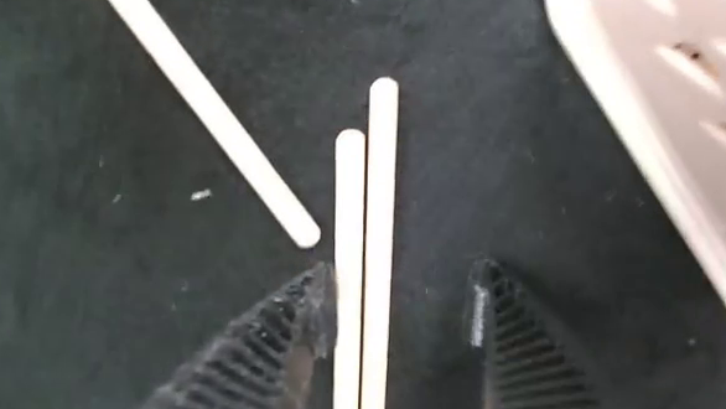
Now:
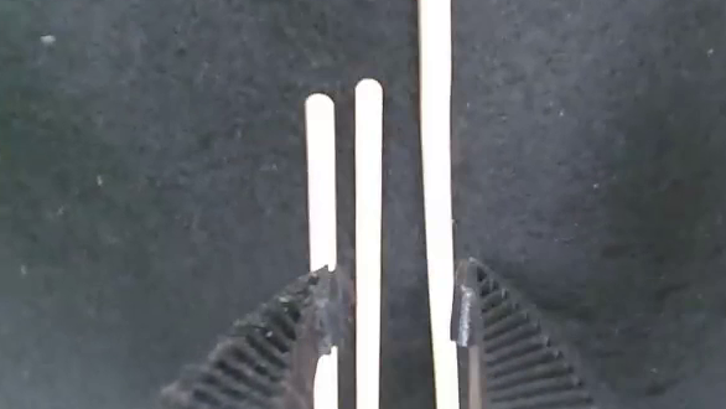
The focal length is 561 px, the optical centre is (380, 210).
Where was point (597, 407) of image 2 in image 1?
on the gripper
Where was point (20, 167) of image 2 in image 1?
out of view
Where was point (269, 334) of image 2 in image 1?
on the gripper
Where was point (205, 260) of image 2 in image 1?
out of view
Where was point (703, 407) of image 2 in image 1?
out of view
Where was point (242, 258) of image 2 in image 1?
out of view
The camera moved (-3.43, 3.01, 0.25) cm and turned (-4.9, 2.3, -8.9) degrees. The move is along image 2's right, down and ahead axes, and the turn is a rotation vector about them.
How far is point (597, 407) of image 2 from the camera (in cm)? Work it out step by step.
Same point in image 1: it moves with the camera, so can't triangulate
Estimated depth ~ 8.6 cm
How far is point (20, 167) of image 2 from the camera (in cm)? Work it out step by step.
Same point in image 1: out of view, so can't triangulate
Estimated depth ~ 12.8 cm
